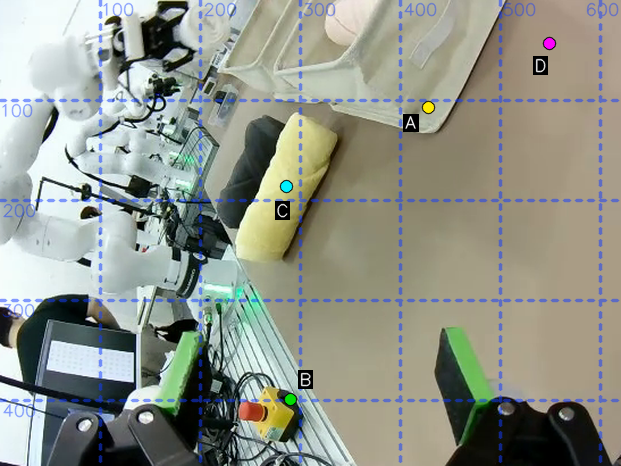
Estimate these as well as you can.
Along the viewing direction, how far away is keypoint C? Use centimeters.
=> ~56.3 cm
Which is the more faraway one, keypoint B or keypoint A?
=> Keypoint B
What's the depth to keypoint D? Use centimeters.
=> ~30.8 cm
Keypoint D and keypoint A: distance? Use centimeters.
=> ~14.5 cm
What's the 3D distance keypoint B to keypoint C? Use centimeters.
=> ~41.7 cm
